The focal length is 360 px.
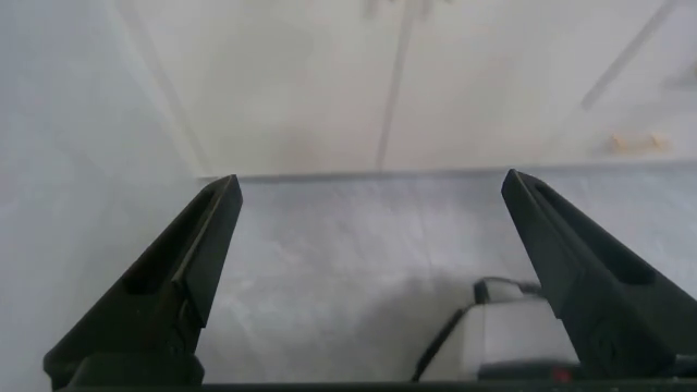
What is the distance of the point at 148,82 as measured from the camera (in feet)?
1.85

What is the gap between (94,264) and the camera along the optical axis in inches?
19.32

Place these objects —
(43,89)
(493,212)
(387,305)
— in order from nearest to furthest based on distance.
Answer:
1. (43,89)
2. (387,305)
3. (493,212)

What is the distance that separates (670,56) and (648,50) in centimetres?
5.3

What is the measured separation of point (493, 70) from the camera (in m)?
0.59

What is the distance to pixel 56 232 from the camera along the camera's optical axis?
1.398ft

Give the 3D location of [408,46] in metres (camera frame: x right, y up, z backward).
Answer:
(0.095, 0.232, -0.537)

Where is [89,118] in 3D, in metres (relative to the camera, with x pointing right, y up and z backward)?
(-0.350, 0.110, -0.478)

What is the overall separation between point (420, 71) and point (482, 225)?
0.49 m

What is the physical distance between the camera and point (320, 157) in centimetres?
76.3

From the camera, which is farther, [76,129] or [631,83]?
[631,83]

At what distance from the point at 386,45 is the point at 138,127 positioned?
0.43 meters

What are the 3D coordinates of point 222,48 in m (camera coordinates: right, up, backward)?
(-0.181, 0.220, -0.516)

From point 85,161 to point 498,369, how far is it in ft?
2.19

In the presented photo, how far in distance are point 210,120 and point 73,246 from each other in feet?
0.98

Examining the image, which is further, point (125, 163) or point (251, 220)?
point (251, 220)

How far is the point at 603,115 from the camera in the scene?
0.73 m

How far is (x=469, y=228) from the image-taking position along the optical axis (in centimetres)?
90.5

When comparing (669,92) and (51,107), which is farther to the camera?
(669,92)

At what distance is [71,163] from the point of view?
44.9 centimetres

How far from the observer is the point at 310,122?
2.181ft

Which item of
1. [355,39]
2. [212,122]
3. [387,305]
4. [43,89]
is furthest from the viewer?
[387,305]

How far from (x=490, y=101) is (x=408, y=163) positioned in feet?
0.73
